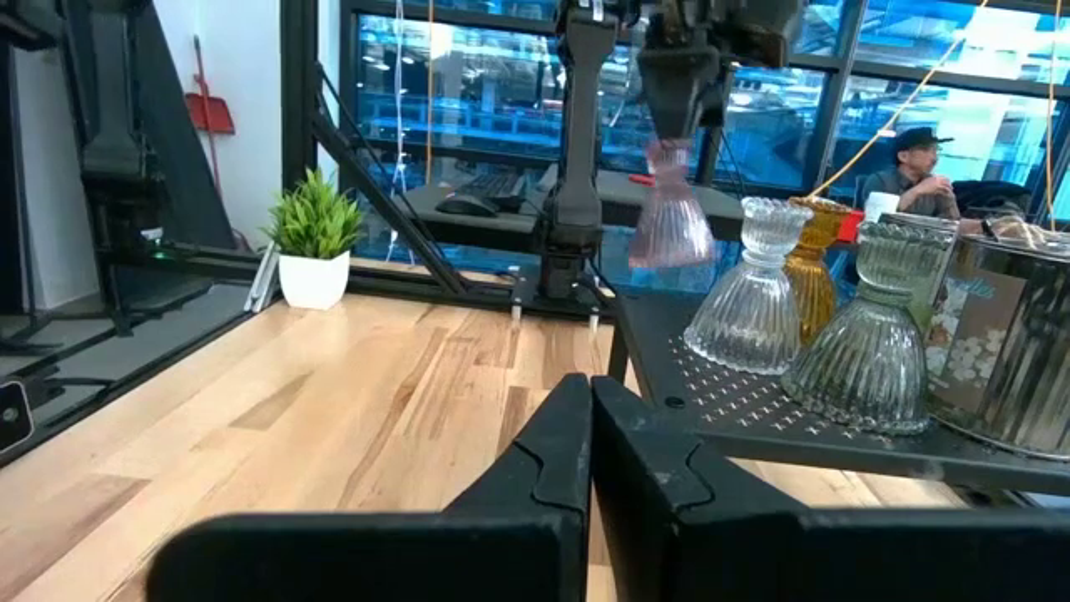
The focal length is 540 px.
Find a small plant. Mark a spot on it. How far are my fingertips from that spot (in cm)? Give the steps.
Where the fingertips would meet: at (598, 394), depth ≈ 10.9 cm
Small plant: at (318, 216), depth ≈ 66.3 cm
Forward = object depth − fingertip depth = 66.3 − 10.9 = 55.4 cm
Right of the fingertips ≈ -28.9 cm
Down from the fingertips ≈ -12.3 cm
Total distance = √(forward² + right² + down²) = √(55.4² + (-28.9)² + (-12.3)²) = 63.7 cm
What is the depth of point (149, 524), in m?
0.32
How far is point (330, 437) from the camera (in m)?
0.42
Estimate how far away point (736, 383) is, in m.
0.28
